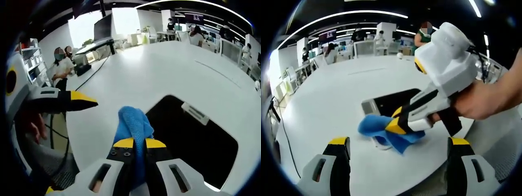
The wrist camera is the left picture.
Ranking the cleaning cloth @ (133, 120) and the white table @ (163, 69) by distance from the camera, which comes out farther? white table
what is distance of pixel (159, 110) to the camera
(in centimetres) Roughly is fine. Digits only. 17
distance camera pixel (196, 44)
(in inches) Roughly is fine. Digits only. 48
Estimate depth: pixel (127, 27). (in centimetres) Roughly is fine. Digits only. 359
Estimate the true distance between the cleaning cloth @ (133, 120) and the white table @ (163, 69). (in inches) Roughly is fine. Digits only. 10
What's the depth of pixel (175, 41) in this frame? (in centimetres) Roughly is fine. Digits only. 73
